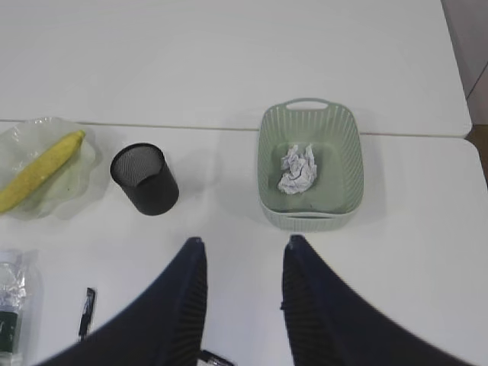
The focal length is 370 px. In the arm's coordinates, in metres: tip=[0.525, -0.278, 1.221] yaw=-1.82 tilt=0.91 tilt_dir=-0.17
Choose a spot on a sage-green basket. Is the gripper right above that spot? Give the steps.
Sage-green basket: pixel (317, 213)
Spot straight below the gripper: (269, 335)
Gap right in the image ~ 0.073 m
Gap up in the image ~ 0.142 m
Image right, in the arm's axes = (cos(yaw), sin(yaw)) = (cos(-1.82), sin(-1.82)) = (-0.247, -0.969)
Image up, in the arm's axes = (-sin(yaw), cos(yaw)) = (0.969, -0.247)
Move = gap right * image right + gap up * image up = 0.073 * (-0.247, -0.969) + 0.142 * (0.969, -0.247) = (0.120, -0.106) m
Target = tip + move = (0.525, -0.278) + (0.120, -0.106) = (0.645, -0.384) m
Distance to move = sqrt(0.120**2 + (-0.106)**2) = 0.160 m
Lined up (within 0.02 m)? 0.160 >= 0.02, so no
